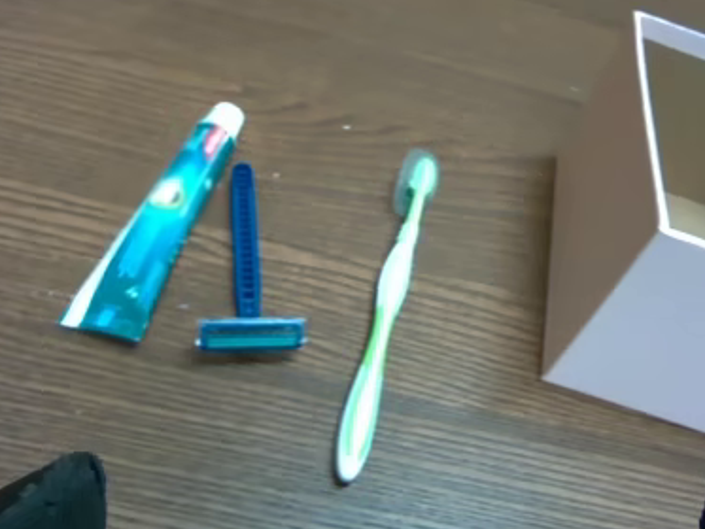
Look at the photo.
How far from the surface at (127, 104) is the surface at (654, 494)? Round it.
13in

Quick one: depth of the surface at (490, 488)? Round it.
9in

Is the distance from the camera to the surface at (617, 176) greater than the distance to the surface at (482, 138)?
no

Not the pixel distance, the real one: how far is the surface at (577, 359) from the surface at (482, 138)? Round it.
7in

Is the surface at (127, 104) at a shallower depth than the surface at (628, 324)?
no

